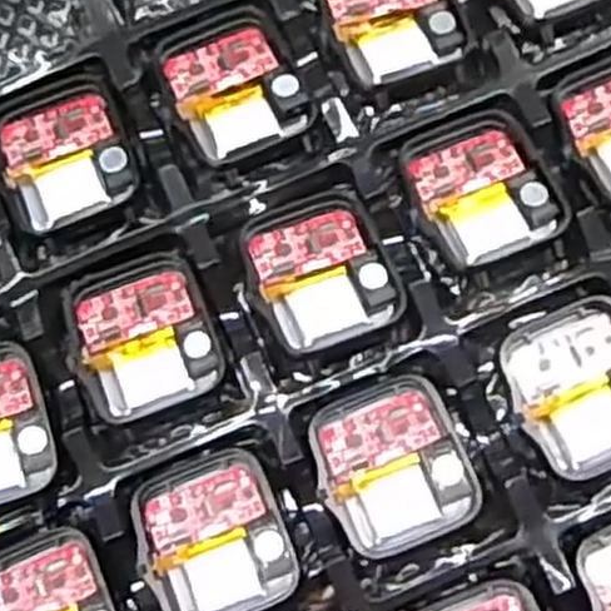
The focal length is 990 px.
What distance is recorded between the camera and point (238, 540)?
0.255 meters

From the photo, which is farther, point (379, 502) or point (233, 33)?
point (233, 33)

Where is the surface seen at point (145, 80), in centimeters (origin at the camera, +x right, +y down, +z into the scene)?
(-4.5, -6.2, 28.2)

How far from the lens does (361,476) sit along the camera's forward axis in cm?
25.4

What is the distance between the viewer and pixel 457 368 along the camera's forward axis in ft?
0.851

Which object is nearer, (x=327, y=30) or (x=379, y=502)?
(x=379, y=502)

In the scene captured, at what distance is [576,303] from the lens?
26.0cm

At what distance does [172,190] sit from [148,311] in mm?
33

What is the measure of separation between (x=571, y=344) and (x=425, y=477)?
5.2cm

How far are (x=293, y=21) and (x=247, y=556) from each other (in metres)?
0.148

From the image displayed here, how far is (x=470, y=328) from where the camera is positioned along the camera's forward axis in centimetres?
26.3

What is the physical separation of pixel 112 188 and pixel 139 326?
4.0cm

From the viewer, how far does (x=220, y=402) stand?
265 millimetres

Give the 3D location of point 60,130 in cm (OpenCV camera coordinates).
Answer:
(-6.9, -4.9, 28.3)

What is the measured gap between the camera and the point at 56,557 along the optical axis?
25.7 centimetres

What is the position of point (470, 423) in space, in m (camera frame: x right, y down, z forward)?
(0.044, 0.032, 0.261)

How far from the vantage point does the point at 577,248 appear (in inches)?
10.44

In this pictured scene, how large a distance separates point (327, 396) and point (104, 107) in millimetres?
104

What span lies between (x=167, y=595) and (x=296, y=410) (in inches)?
2.27

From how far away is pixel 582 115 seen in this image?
10.84 inches
